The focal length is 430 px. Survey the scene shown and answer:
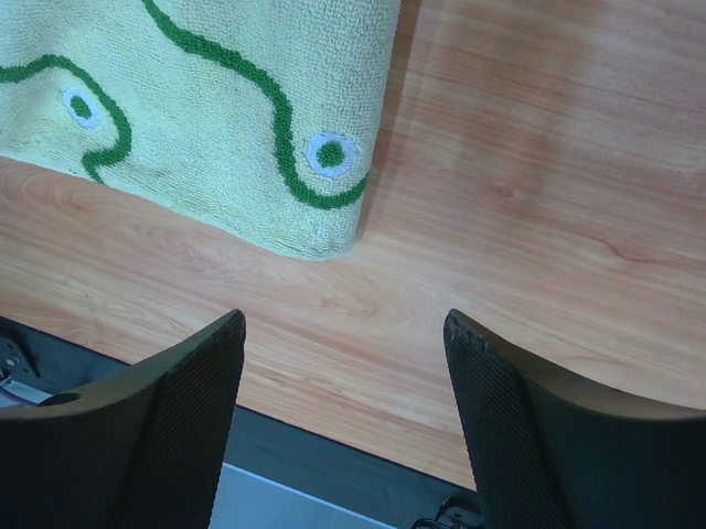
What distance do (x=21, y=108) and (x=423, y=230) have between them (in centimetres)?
19.3

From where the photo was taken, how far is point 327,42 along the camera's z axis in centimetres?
13.2

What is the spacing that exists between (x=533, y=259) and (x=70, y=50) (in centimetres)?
21.3

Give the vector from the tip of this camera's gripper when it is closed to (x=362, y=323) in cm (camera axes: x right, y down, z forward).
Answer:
(0.9, 1.6, 10.3)

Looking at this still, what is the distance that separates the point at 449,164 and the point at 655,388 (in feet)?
0.54

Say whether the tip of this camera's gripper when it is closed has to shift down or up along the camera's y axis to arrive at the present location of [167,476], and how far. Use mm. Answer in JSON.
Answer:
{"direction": "down", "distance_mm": 23}

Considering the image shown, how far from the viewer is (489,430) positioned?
104 mm

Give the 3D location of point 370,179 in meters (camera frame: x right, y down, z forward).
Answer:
(0.010, -0.037, 0.190)

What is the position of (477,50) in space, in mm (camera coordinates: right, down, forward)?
(44, -73, 146)

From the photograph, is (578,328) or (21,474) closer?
(21,474)

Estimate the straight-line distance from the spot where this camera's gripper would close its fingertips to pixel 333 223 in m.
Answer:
0.05

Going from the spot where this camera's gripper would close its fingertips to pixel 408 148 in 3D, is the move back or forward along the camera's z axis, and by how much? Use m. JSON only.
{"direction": "forward", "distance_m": 0.027}

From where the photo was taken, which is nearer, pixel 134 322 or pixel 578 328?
pixel 578 328

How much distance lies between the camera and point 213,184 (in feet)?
0.61

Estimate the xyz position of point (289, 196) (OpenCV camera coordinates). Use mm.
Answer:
(-24, -27, 177)

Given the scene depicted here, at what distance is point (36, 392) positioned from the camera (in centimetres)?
46.7

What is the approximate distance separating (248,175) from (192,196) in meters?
0.03

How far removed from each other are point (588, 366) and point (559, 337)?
0.03 metres

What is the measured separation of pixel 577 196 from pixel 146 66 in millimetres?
175

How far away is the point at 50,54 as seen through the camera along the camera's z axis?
0.557ft

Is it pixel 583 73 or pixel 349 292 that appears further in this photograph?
pixel 349 292

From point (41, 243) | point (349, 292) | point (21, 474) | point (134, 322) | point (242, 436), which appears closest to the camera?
point (21, 474)

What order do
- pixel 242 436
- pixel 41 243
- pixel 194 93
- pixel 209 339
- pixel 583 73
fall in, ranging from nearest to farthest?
pixel 209 339 → pixel 583 73 → pixel 194 93 → pixel 41 243 → pixel 242 436

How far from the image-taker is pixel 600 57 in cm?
13.7

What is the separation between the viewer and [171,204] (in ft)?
0.65

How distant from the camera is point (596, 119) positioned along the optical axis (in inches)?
5.87

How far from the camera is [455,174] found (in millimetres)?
177
